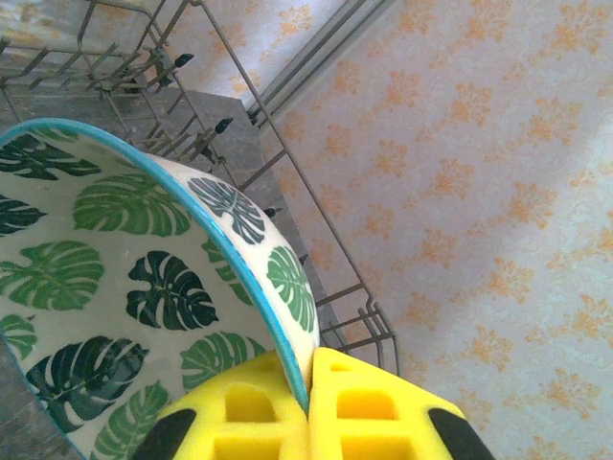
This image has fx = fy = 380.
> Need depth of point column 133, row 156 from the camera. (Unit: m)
0.072
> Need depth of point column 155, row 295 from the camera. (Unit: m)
0.147
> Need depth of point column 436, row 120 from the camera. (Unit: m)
0.489
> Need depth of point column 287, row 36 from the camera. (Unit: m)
0.536
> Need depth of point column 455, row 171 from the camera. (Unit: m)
0.481
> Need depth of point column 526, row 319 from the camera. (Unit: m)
0.448
